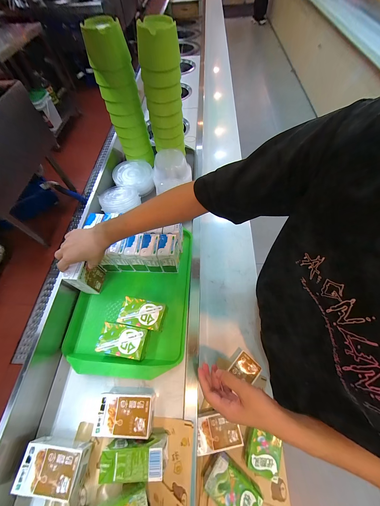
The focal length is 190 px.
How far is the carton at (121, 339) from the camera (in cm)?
44.0
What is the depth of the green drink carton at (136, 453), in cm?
34.3
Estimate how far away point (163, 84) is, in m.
0.514
